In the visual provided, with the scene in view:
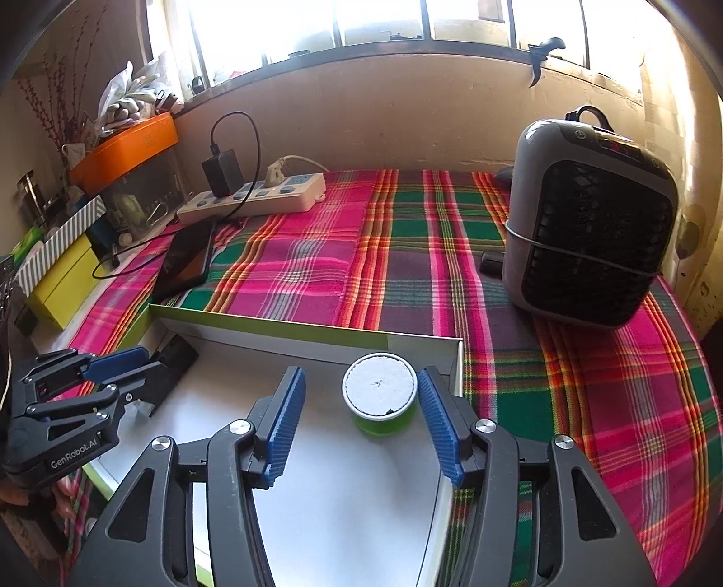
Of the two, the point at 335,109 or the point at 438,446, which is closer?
the point at 438,446

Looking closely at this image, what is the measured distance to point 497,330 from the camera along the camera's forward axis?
0.170 m

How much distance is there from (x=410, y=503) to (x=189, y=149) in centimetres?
66.3

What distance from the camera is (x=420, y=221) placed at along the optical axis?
11.04 inches

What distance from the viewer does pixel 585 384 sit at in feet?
0.419

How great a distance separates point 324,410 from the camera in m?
0.148

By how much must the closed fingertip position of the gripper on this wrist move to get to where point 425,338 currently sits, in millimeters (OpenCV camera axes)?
(31, -19, 3)

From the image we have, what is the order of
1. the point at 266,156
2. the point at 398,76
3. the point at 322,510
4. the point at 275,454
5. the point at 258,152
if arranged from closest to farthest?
the point at 275,454
the point at 322,510
the point at 398,76
the point at 258,152
the point at 266,156

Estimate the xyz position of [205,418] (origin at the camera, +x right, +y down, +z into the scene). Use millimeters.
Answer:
(-99, 75, 149)

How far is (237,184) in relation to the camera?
371mm

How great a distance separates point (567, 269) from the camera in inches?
5.11

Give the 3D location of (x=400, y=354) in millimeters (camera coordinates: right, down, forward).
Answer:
(21, 27, 144)

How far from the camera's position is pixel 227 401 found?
158 millimetres

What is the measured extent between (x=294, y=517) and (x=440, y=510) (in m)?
0.072

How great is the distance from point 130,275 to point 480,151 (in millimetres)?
577

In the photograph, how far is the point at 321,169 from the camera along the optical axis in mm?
418

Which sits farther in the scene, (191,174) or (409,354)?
(191,174)

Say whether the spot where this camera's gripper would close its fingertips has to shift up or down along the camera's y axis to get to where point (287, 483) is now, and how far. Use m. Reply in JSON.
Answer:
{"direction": "down", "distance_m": 0.058}

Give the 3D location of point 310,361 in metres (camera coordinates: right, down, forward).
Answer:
(-0.031, 0.037, 0.172)

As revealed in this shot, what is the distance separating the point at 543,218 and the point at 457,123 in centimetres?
33.1

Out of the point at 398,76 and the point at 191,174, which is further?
the point at 191,174

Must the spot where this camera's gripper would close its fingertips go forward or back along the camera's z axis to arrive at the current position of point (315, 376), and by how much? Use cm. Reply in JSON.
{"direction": "forward", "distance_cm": 3.5}

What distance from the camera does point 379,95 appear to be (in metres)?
0.346

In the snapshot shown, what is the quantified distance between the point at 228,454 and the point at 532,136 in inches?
7.46

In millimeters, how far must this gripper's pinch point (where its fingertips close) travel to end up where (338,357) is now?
36

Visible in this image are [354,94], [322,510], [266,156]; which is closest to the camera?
[322,510]

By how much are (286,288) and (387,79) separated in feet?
1.183
